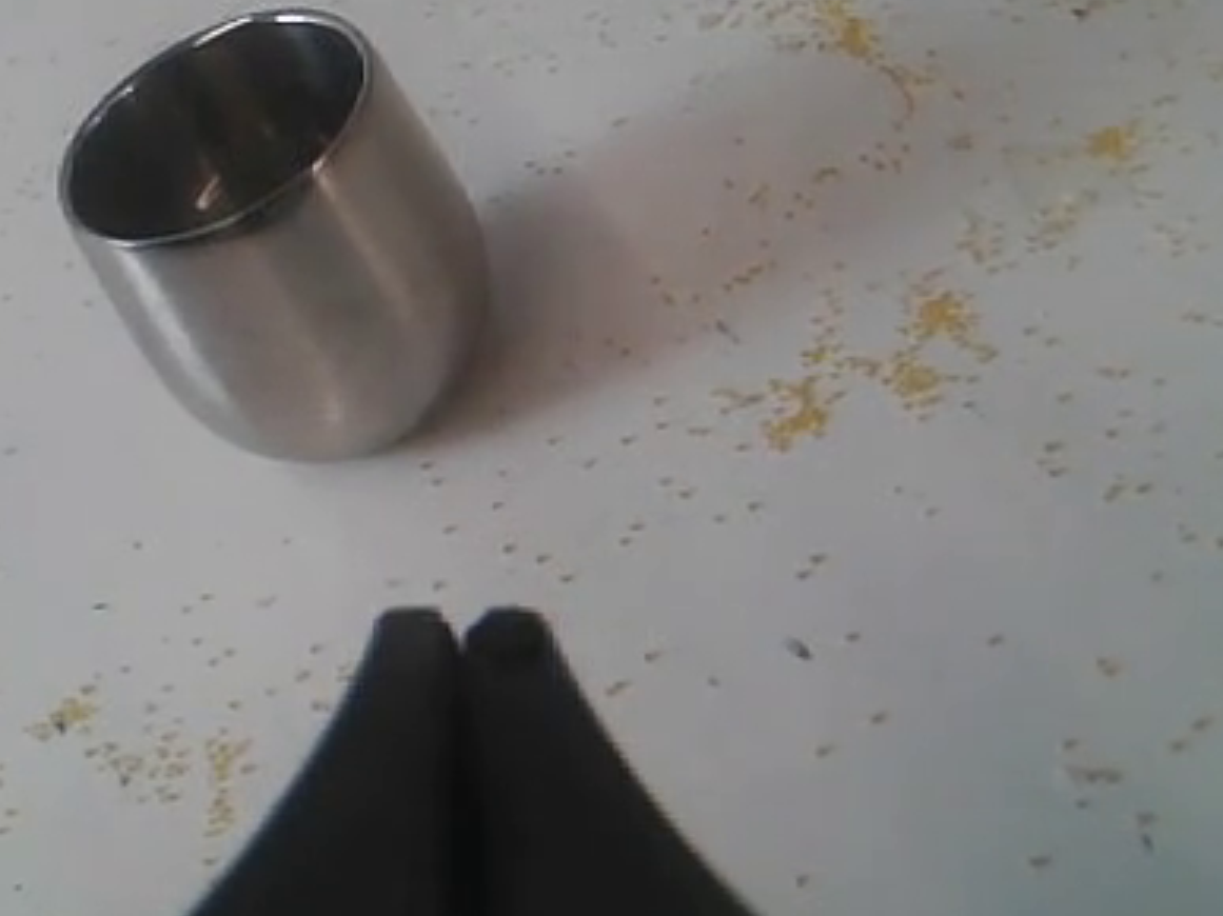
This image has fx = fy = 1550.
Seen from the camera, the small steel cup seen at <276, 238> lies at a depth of 279 millimeters.
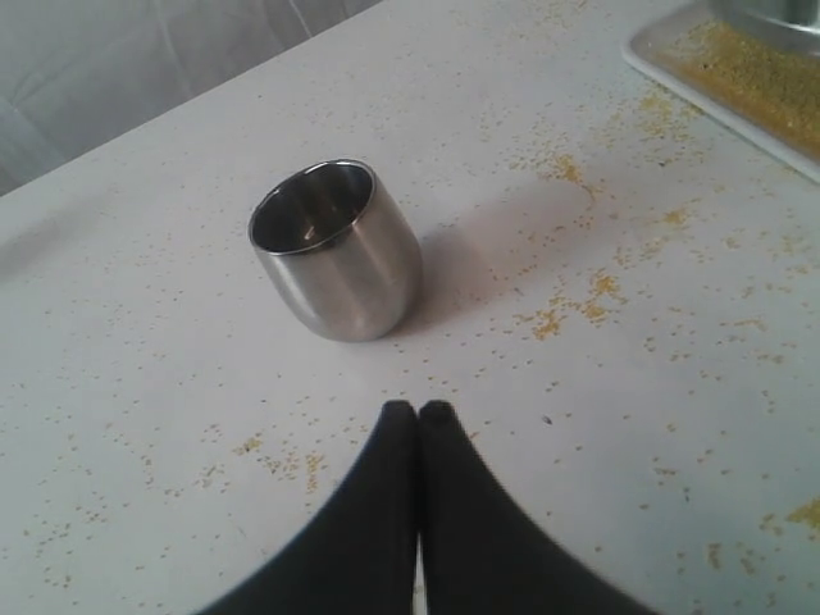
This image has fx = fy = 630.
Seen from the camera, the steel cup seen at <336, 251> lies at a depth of 279 millimeters.
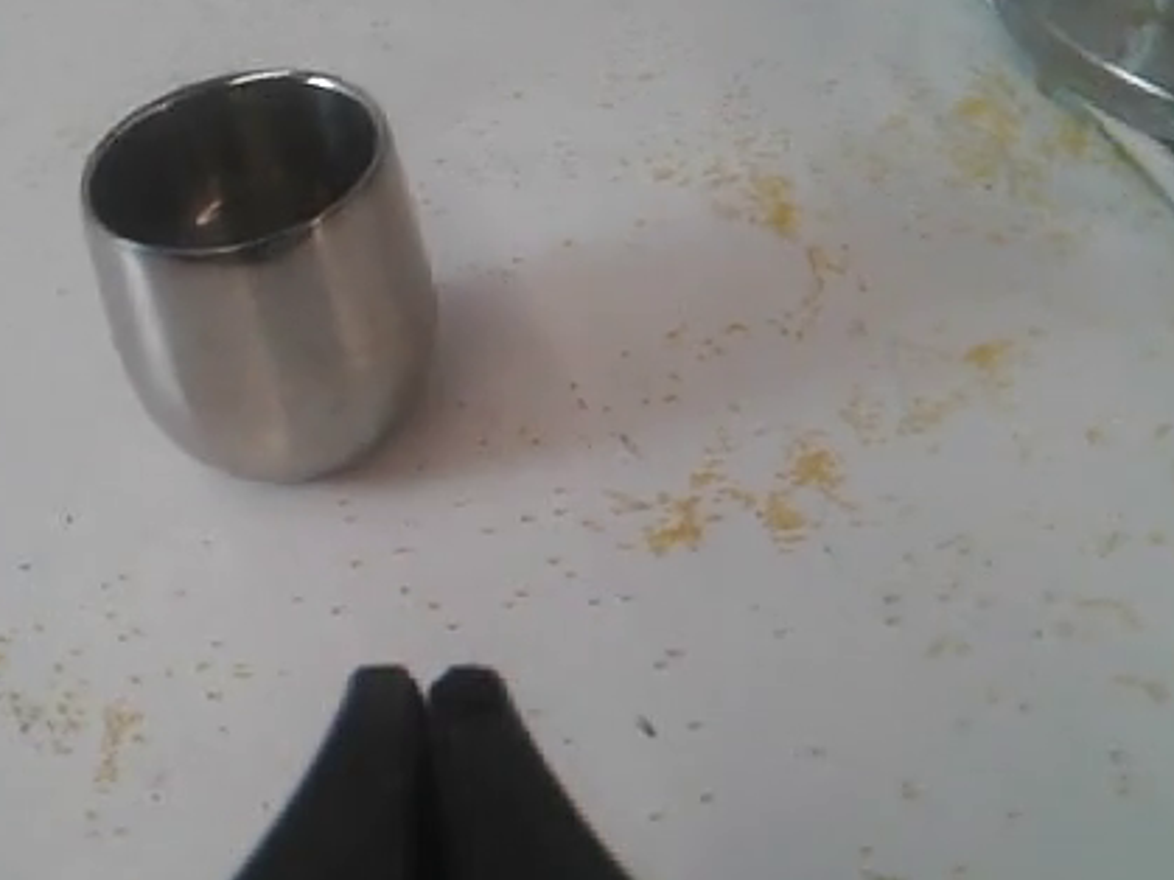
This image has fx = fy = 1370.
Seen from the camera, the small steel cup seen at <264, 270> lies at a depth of 274 millimeters.
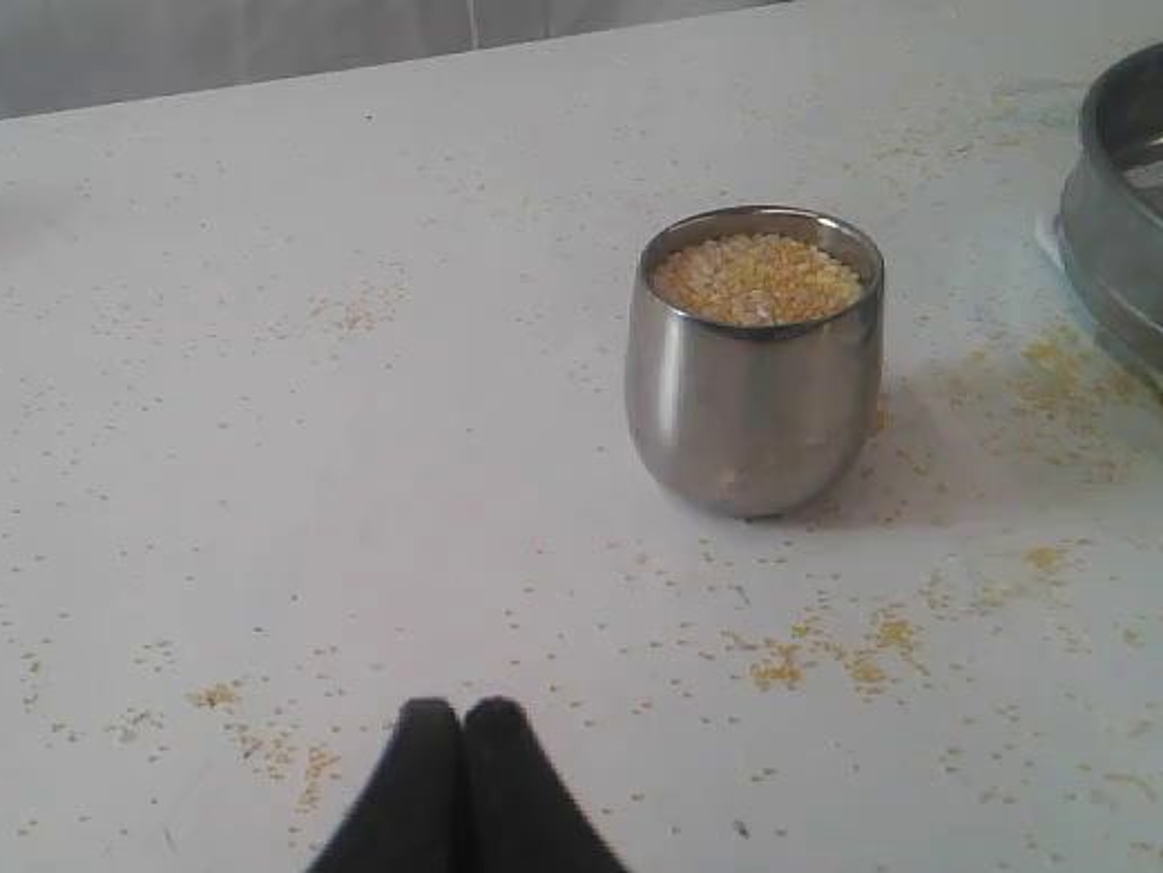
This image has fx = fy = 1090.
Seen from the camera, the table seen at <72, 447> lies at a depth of 413 millimeters.
